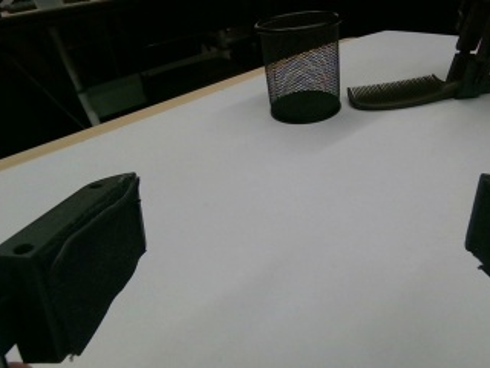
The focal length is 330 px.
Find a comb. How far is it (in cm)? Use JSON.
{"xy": [401, 91], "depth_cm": 39.1}
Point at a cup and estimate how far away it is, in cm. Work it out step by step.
Pixel: (299, 65)
Endpoints: (266, 70), (339, 63)
Span in pixels = √((339 - 266)² + (70 - 63)²) = 73 px
Real span ≈ 7.9 cm
Distance = focal length × real span / span in pixels = 330 × 7.9 / 73 = 35.7 cm
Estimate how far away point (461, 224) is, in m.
0.220
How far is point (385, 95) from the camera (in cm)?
38.8
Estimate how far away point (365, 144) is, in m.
0.320
